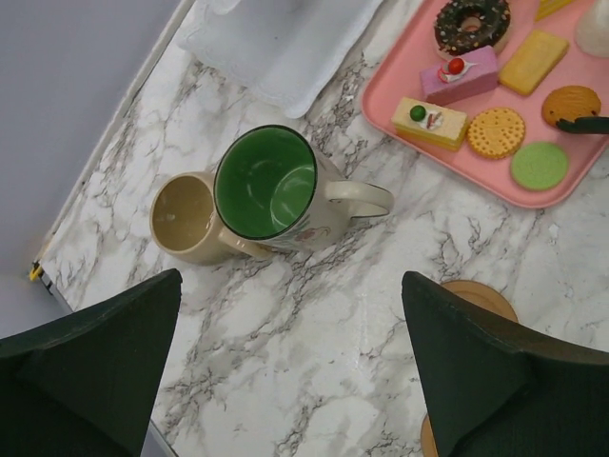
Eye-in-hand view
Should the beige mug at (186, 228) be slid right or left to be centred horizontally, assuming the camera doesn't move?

Right

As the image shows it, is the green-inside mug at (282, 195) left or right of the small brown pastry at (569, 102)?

Left

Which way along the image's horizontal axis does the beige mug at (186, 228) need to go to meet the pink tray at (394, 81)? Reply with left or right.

Right

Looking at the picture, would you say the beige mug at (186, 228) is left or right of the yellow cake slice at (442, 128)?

Left

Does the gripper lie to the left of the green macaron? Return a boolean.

True

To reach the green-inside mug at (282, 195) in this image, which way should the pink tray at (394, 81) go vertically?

Down

